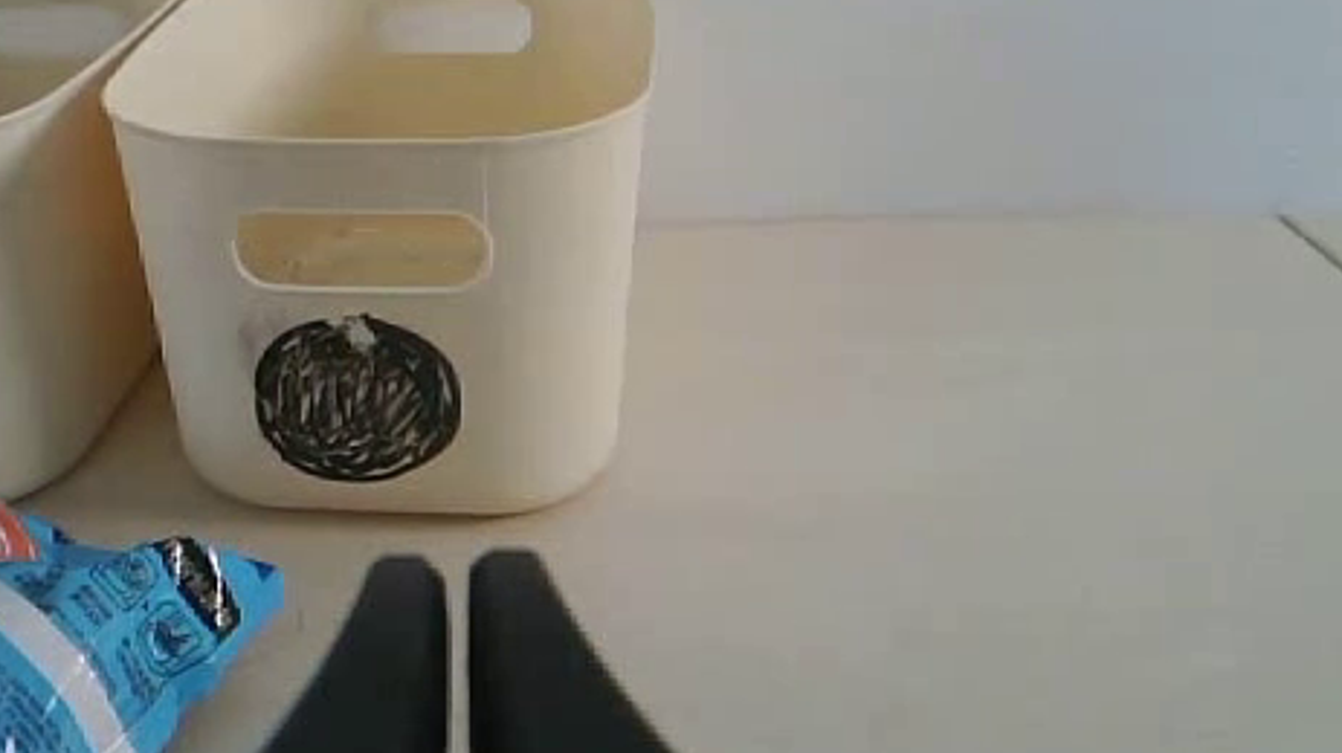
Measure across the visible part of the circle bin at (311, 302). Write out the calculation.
Physical size ≈ 15.7 cm
Opposite edges: (137, 227), (633, 227)
Size in the image = 633 - 137 = 496 px
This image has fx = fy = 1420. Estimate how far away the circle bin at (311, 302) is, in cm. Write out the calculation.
Distance from the camera = focal length * physical size / size in the image = 1420 * 15.7 / 496 = 44.9 cm
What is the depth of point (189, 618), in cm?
38.3
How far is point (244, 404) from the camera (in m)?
0.470
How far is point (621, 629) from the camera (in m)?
0.437
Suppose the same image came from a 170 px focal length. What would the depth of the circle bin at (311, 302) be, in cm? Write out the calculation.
Distance from the camera = focal length * physical size / size in the image = 170 * 15.7 / 496 = 5.4 cm
